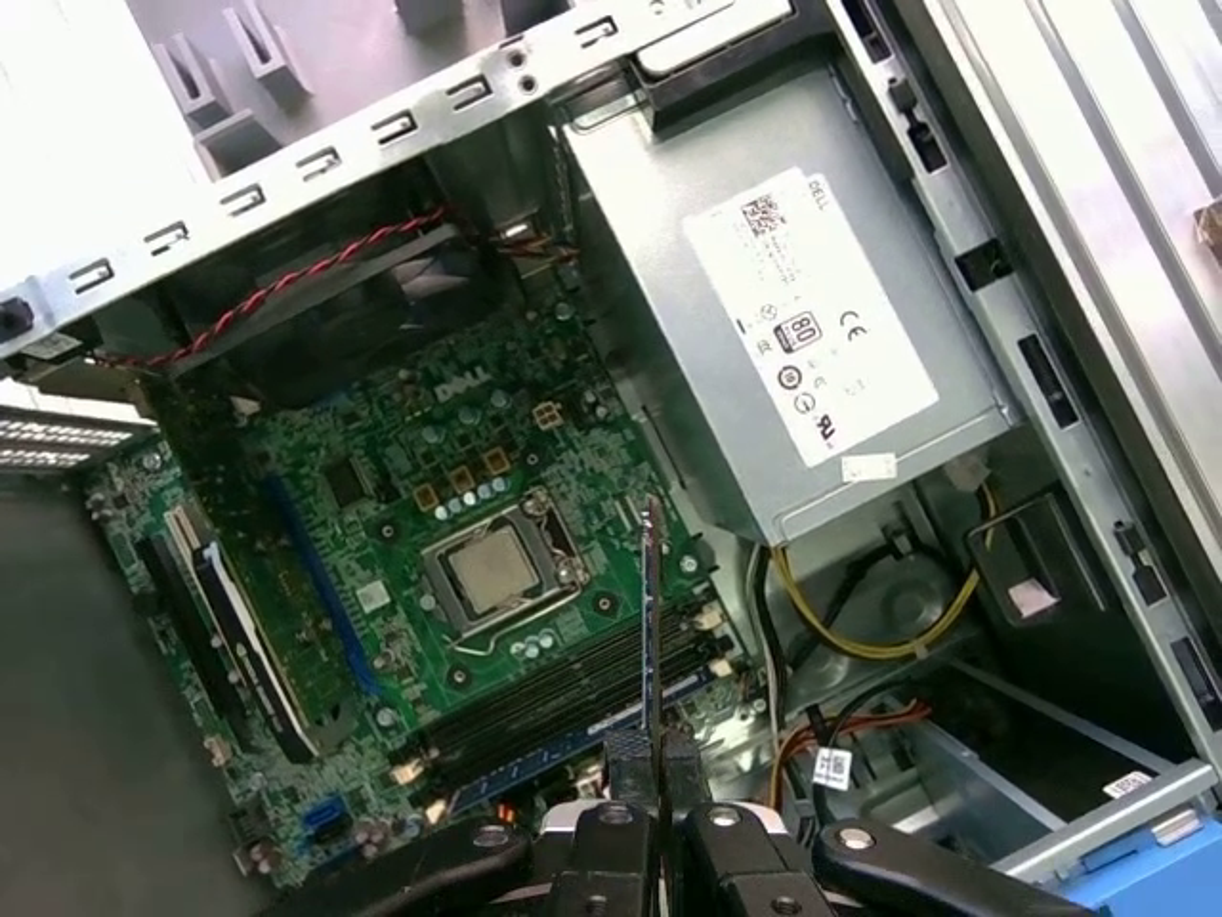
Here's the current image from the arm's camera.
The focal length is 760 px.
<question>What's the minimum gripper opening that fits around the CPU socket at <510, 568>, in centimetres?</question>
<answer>6.8 centimetres</answer>
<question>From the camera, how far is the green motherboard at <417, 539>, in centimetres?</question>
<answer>35.1 centimetres</answer>
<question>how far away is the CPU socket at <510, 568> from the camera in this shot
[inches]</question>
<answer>13.6 inches</answer>
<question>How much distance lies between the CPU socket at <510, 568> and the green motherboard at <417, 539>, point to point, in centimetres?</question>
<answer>4.6 centimetres</answer>
